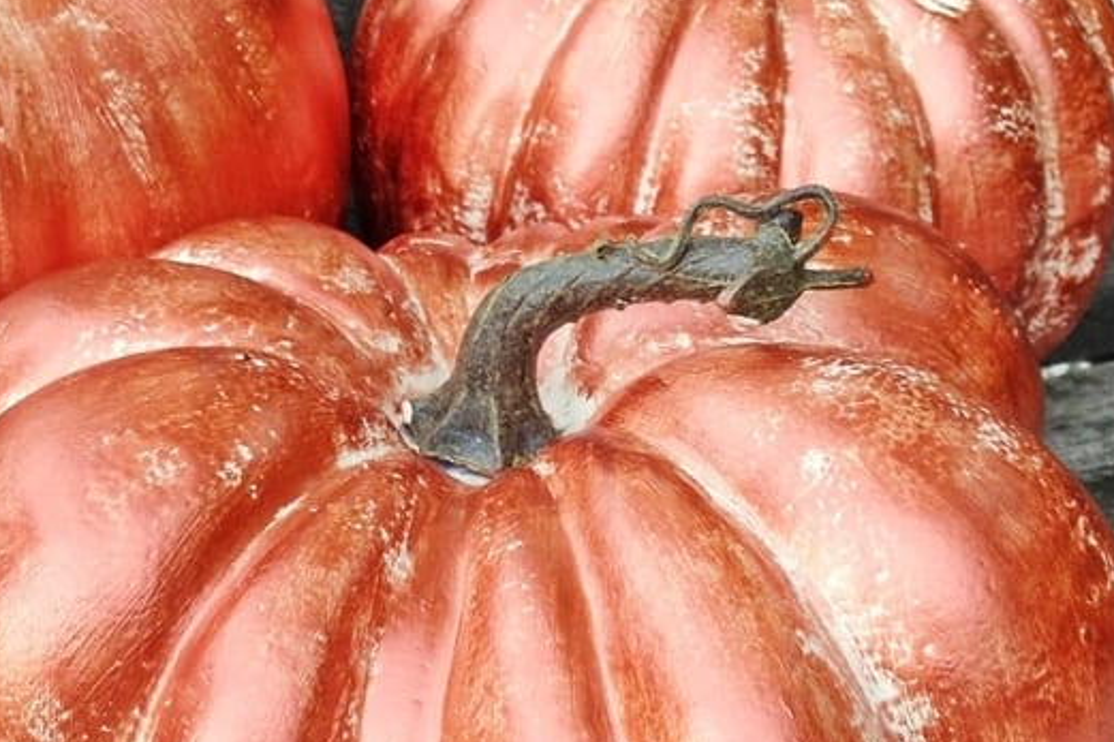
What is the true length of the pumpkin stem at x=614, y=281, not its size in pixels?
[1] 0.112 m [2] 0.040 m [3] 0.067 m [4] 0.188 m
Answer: [1] 0.112 m
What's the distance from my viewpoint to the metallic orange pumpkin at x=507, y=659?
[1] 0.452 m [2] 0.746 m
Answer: [2] 0.746 m
